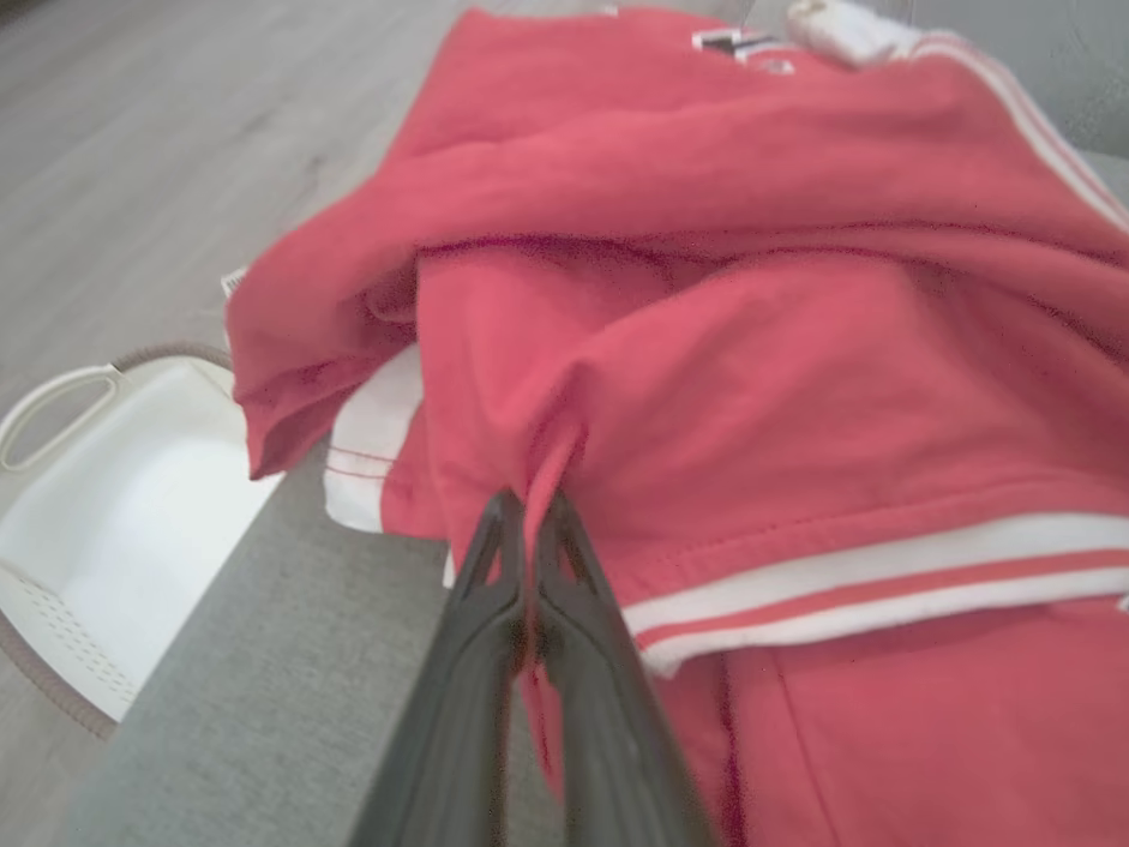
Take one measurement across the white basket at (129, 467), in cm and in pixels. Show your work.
True size ~ 25.2 cm
Opposite edges: (6, 653), (208, 349)
Apparent size = sqrt((208 - 6)**2 + (653 - 349)**2) = 365 px
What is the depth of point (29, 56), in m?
1.135
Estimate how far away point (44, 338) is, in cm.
72.2
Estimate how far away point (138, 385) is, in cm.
50.7
